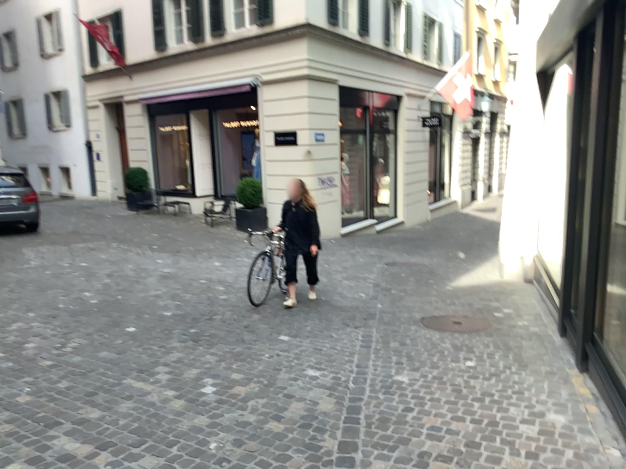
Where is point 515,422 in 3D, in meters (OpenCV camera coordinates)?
(1.24, 1.12, 3.08)

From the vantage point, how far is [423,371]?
4.02m

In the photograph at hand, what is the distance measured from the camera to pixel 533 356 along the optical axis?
4.20m

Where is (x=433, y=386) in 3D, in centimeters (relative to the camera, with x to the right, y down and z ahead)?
(90, 109, 372)

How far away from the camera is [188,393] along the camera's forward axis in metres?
3.60

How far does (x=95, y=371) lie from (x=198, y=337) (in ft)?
3.64

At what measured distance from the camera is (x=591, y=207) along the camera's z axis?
373 cm

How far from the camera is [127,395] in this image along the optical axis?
3.52m

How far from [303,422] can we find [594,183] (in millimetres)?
2618

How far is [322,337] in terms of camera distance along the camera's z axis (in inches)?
197

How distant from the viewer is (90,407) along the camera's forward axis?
3314 millimetres

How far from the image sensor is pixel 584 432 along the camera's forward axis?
2.94m

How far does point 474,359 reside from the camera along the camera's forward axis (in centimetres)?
422

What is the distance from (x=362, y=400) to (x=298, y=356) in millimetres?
1018

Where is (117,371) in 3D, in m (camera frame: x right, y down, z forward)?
(-1.46, 1.05, 3.97)
